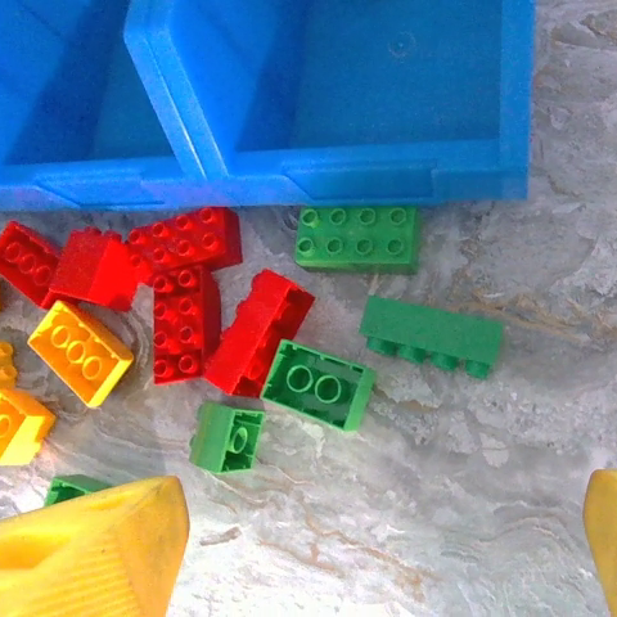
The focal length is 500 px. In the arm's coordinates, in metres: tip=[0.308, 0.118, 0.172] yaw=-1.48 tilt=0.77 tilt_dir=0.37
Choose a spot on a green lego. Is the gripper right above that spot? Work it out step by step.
Green lego: pixel (418, 333)
Spot straight below the gripper: (471, 474)
Gap right in the picture: about -0.016 m
Gap up in the picture: about 0.062 m
Picture right, in the arm's axes = (cos(yaw), sin(yaw)) = (cos(-1.48), sin(-1.48)) = (0.091, -0.996)
Picture up, in the arm's axes = (-sin(yaw), cos(yaw)) = (0.996, 0.091)
Move = gap right * picture right + gap up * picture up = -0.016 * (0.091, -0.996) + 0.062 * (0.996, 0.091) = (0.060, 0.022) m
New position = tip + move = (0.308, 0.118) + (0.060, 0.022) = (0.368, 0.140) m
Length of the move = sqrt(0.060^2 + 0.022^2) = 0.064 m
Lined up (within 0.02 m)? 0.064 >= 0.02, so no
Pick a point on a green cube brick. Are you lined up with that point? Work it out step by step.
Green cube brick: pixel (66, 487)
Spot straight below the gripper: (471, 474)
Gap right in the picture: about -0.213 m
Gap up in the picture: about -0.005 m
Picture right, in the arm's axes = (cos(yaw), sin(yaw)) = (cos(-1.48), sin(-1.48)) = (0.091, -0.996)
Picture up, in the arm's axes = (-sin(yaw), cos(yaw)) = (0.996, 0.091)
Move = gap right * picture right + gap up * picture up = -0.213 * (0.091, -0.996) + (-0.005) * (0.996, 0.091) = (-0.024, 0.212) m
New position = tip + move = (0.308, 0.118) + (-0.024, 0.212) = (0.284, 0.330) m
Length of the move = sqrt((-0.024)^2 + 0.212^2) = 0.213 m
Lined up (within 0.02 m)? 0.213 >= 0.02, so no
